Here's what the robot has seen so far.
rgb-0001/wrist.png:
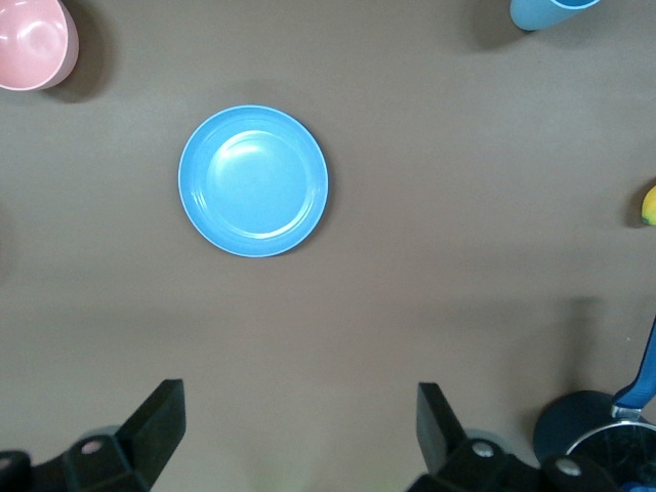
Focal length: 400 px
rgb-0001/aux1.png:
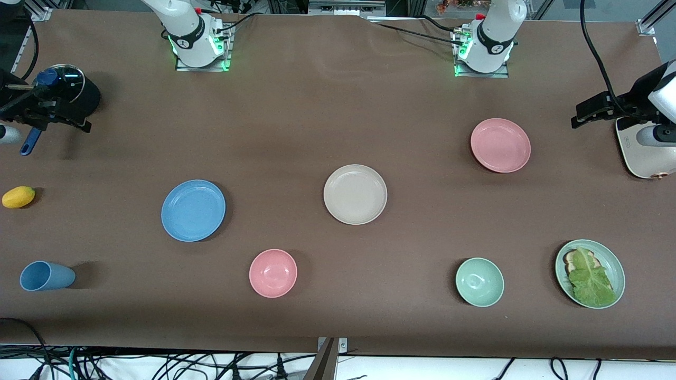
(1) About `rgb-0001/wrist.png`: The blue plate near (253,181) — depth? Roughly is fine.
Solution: Relative to the camera, the blue plate near (253,181) sits at a depth of 544 millimetres.
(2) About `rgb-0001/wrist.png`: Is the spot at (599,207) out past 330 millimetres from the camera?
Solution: Yes
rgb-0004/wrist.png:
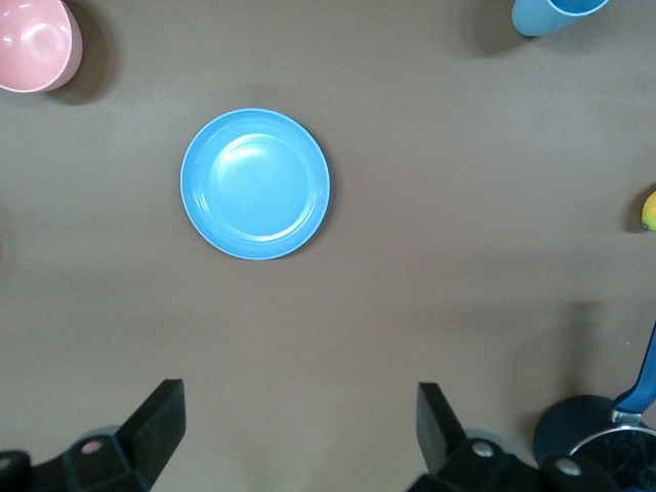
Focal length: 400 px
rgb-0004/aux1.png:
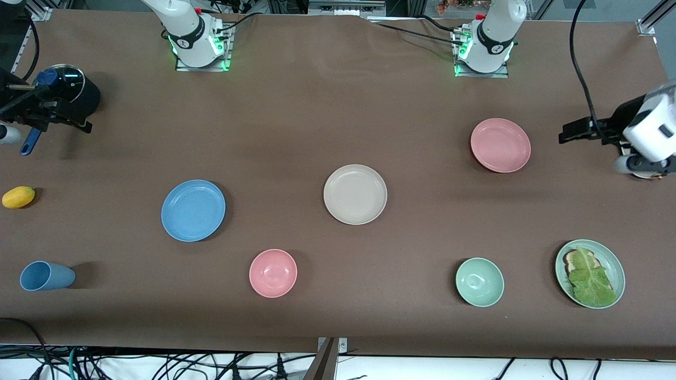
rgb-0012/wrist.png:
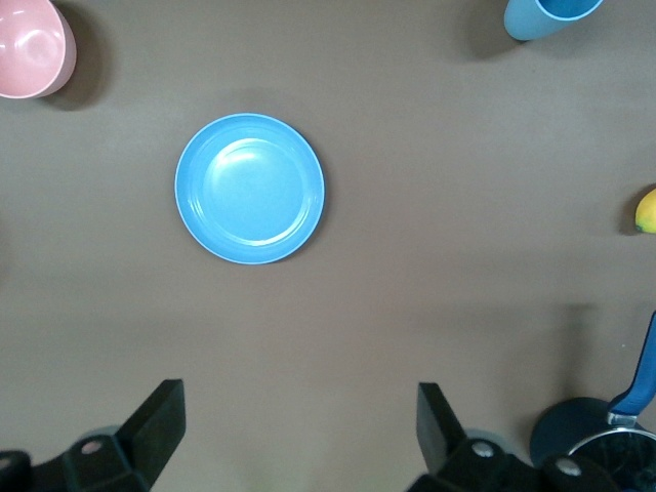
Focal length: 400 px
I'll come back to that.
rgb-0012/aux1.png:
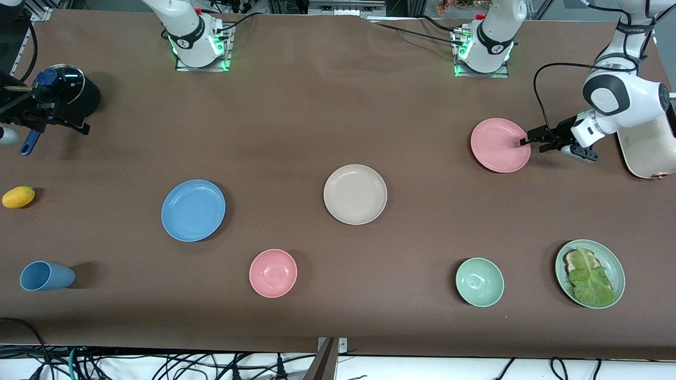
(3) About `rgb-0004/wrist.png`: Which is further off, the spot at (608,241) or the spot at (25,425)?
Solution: As for the spot at (608,241) and the spot at (25,425), the farther away is the spot at (25,425).
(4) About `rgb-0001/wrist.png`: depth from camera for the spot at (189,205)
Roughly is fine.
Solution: The distance between the lens and the spot at (189,205) is 538 millimetres.
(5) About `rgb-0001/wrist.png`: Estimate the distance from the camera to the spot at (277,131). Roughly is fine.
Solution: The spot at (277,131) sits 528 millimetres from the camera.
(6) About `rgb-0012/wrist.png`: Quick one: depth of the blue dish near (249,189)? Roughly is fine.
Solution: The blue dish near (249,189) lies at roughly 546 millimetres from the camera.
